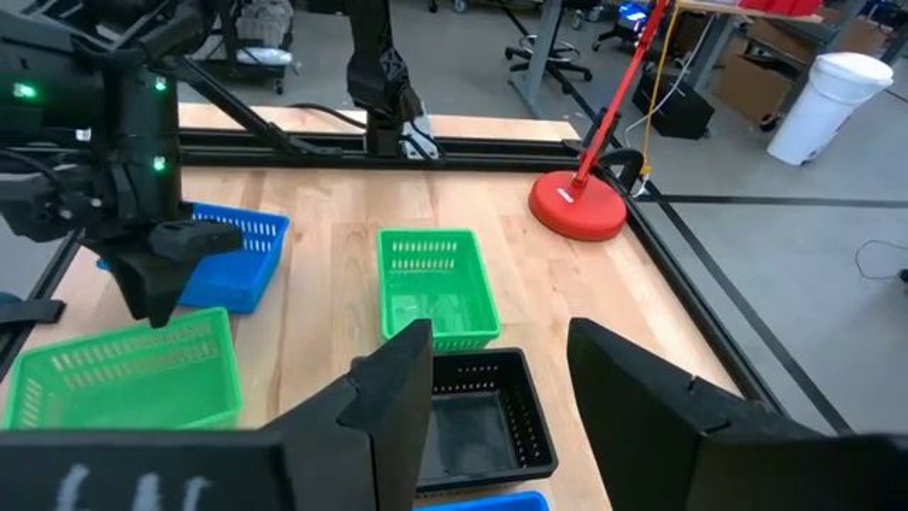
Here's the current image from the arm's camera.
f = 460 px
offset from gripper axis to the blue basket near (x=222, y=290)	left: 238 millimeters; down: 129 millimeters
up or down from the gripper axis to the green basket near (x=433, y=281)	down
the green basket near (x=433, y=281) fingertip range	436 millimeters
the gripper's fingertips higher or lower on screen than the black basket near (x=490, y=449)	higher
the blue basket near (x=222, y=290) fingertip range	408 millimeters
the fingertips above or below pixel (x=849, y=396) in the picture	above
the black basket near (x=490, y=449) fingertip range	335 millimeters
